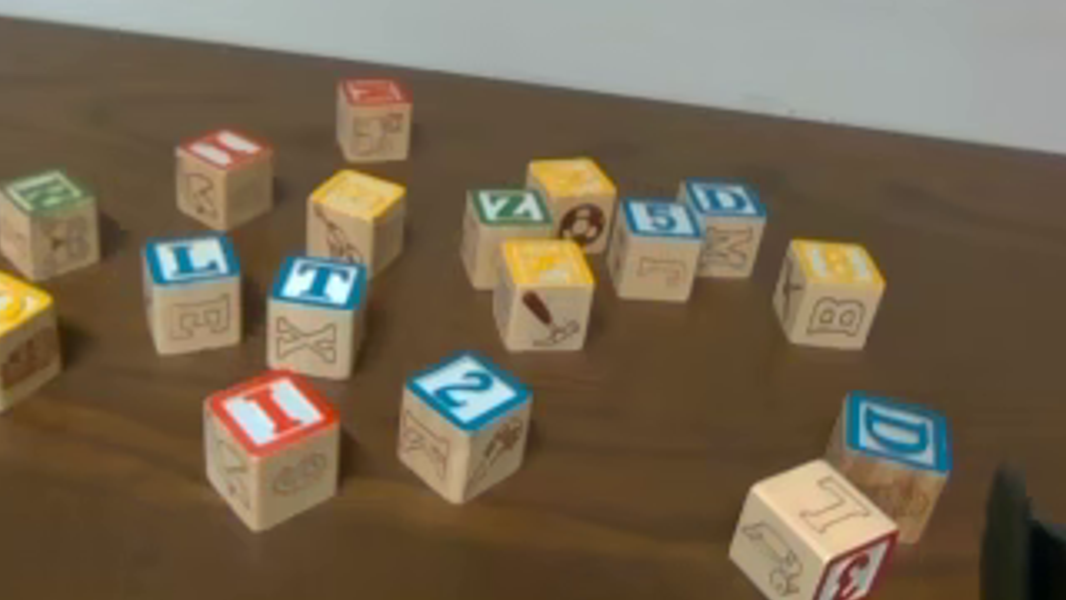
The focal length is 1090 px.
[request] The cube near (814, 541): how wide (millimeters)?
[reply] 43 millimeters
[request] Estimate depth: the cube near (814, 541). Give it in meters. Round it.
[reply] 0.29 meters
